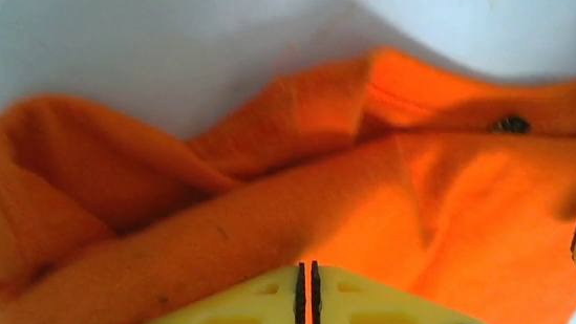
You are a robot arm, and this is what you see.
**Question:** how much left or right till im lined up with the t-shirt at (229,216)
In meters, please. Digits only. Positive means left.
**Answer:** +0.018

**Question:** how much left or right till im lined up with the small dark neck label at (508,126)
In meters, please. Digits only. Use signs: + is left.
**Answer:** -0.069

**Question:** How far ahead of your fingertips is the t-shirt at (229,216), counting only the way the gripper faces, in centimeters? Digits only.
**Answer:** 0.6

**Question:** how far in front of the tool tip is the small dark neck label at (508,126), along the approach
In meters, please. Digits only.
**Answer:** 0.059

